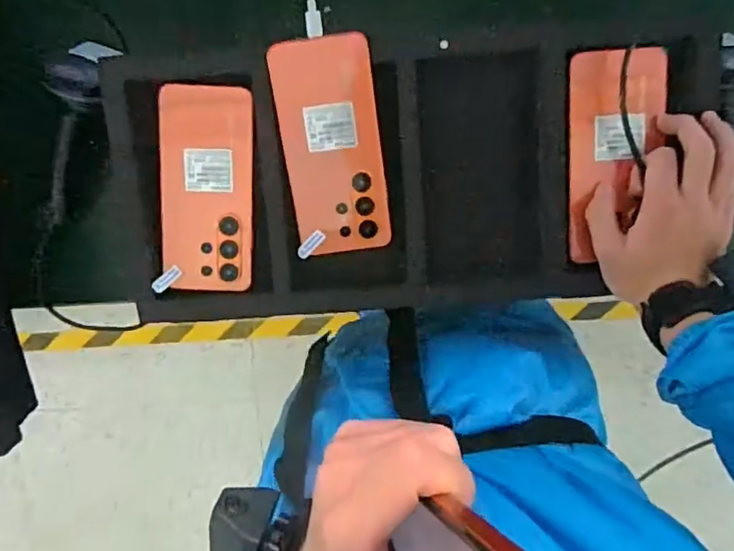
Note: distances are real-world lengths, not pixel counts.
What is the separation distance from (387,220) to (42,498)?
1.35 meters

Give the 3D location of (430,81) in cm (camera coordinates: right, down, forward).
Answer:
(5.2, -15.7, 48.2)

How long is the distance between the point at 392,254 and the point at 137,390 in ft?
3.58

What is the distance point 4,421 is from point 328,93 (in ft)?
1.38

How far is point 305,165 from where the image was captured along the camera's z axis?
0.49m

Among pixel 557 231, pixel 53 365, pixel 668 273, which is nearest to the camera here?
pixel 668 273

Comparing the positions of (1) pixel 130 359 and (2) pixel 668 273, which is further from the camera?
(1) pixel 130 359

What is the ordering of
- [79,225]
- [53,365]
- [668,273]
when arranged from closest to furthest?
[668,273]
[79,225]
[53,365]

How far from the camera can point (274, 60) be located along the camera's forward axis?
18.10 inches

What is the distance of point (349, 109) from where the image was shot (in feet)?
1.55

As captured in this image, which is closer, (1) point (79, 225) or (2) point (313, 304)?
(2) point (313, 304)

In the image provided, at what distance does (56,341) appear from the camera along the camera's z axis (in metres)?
1.38

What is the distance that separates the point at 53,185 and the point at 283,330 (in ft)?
2.82

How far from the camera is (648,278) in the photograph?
1.496ft

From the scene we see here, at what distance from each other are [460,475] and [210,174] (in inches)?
14.02

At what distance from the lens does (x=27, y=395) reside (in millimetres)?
597

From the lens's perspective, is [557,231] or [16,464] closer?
[557,231]

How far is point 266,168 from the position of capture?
495 mm

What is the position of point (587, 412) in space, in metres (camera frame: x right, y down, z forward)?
(0.186, 0.115, 0.501)

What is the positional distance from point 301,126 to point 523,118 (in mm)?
184

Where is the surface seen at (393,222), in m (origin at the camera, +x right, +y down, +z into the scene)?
(0.023, -0.045, 0.506)

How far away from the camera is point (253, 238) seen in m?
0.51

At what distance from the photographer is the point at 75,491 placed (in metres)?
1.43
